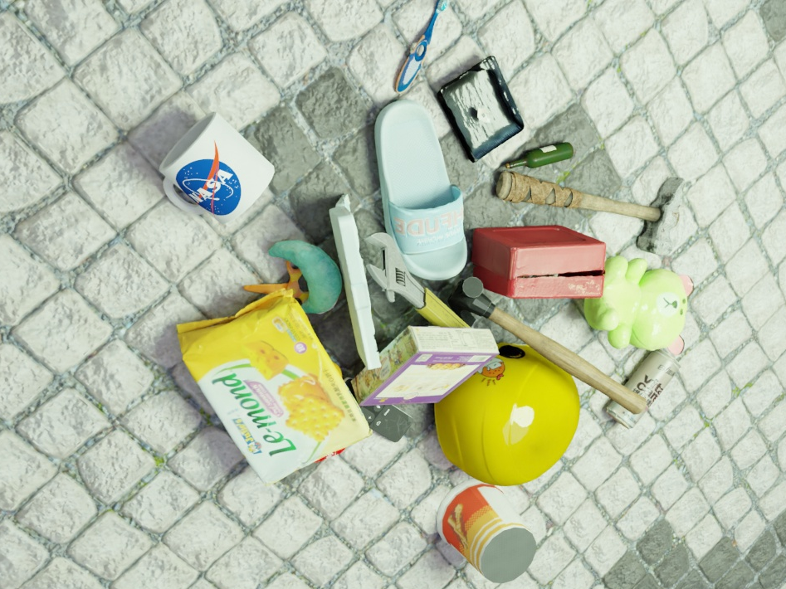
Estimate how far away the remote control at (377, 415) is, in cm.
107.3
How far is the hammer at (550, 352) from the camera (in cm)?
105.2
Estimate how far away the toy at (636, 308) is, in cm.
117.7
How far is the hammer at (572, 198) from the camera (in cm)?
112.1
